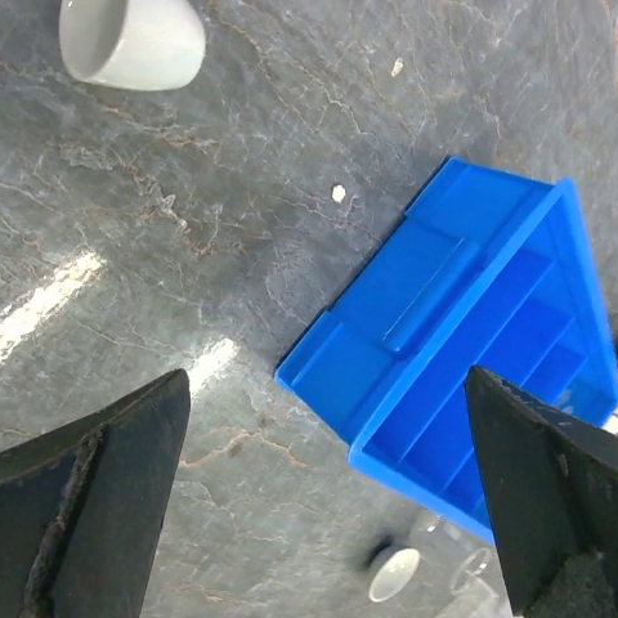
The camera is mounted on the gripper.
Does sliding the tiny white cup near [120, 44] across to the blue tray near [483, 277] bring it closer to the camera or take it farther from the camera?
=> farther
left or right: which way does the blue tray near [483, 277] go to reach the tiny white cup near [120, 44]?
=> left
Relative to where the blue tray near [483, 277] is in the frame, is the tiny white cup near [120, 44] up or down?
=> up
